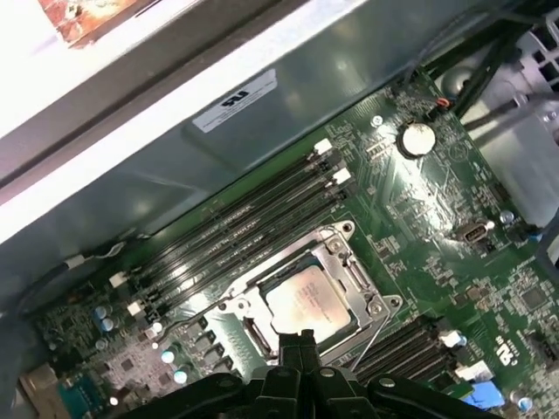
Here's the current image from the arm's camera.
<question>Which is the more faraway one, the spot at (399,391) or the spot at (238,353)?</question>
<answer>the spot at (238,353)</answer>
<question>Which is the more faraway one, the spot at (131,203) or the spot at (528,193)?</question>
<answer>the spot at (528,193)</answer>
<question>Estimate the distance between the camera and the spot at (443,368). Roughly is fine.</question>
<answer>21cm</answer>
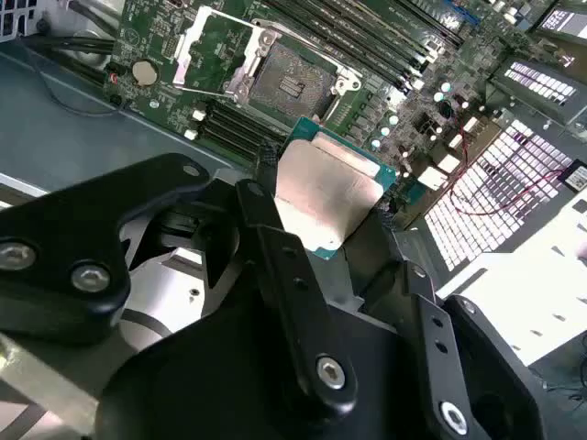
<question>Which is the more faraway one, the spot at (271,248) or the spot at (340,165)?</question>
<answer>the spot at (340,165)</answer>
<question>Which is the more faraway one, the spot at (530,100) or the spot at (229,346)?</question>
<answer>the spot at (530,100)</answer>
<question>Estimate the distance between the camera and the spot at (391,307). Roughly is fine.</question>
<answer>11cm</answer>
